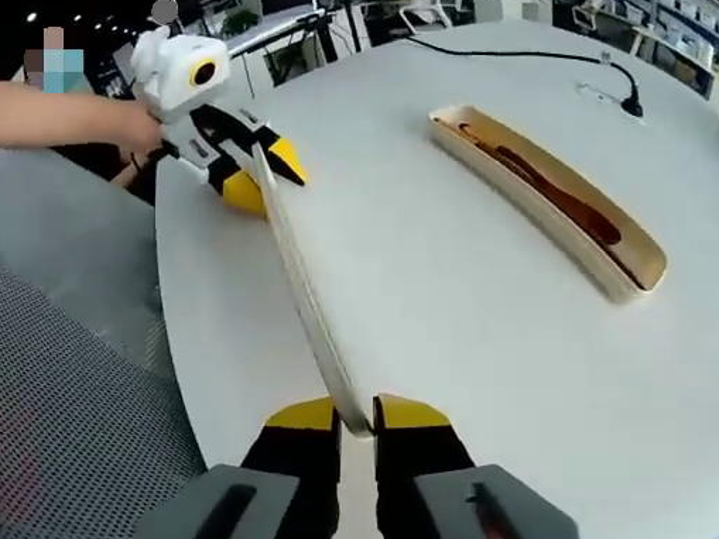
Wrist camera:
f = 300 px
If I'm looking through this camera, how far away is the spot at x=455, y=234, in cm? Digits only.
19.7
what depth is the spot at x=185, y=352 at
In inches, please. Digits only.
7.6
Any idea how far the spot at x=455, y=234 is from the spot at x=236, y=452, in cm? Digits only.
19.9
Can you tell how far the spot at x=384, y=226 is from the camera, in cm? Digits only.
21.6
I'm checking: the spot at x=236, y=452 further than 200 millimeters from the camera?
No
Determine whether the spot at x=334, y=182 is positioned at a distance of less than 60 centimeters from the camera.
Yes
